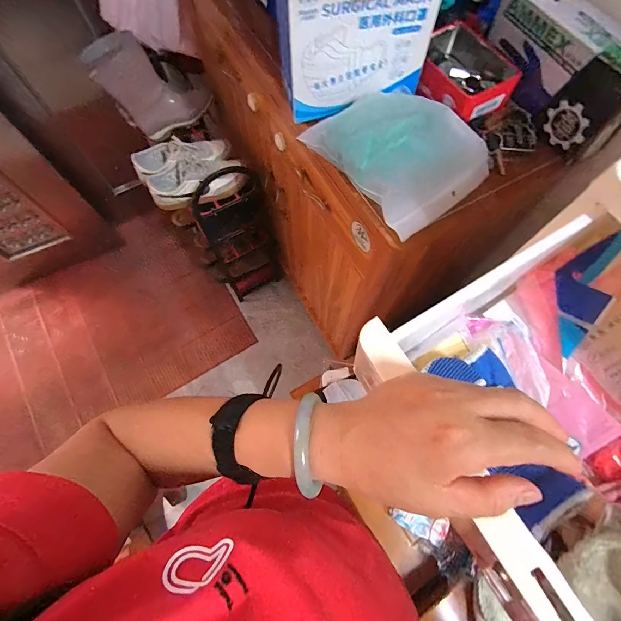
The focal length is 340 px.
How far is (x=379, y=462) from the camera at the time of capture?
18.6 cm

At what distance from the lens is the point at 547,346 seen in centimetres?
33.3

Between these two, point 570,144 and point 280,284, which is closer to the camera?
point 570,144

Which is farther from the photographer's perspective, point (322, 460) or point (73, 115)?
point (73, 115)

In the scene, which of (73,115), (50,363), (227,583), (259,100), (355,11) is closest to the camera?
(227,583)

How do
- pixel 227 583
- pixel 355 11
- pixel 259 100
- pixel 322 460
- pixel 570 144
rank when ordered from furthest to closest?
1. pixel 259 100
2. pixel 570 144
3. pixel 355 11
4. pixel 322 460
5. pixel 227 583

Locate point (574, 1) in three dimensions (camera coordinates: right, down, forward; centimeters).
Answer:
(34.7, -40.5, 44.2)

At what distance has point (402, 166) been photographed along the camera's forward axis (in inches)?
16.45

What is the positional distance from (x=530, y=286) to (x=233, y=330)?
4.215 feet

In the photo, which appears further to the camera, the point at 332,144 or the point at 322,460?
the point at 332,144

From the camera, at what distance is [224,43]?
80.5cm

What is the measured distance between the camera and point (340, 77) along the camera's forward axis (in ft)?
1.604

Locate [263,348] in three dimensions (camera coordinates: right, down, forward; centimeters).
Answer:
(-20.6, 16.8, 146.9)

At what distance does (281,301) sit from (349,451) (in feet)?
4.180

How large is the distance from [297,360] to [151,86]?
1.071 meters

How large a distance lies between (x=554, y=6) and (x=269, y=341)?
49.61 inches

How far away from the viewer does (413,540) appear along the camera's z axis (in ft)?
2.531

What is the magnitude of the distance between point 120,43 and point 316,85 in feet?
2.424

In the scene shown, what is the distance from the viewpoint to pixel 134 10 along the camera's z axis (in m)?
0.930

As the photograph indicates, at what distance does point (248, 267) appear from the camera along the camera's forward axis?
4.466ft

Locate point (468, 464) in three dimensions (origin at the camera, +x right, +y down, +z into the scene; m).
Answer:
(0.079, 0.077, 0.168)

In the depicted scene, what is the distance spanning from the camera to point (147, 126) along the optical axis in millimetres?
1038

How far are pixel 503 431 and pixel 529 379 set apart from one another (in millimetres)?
203
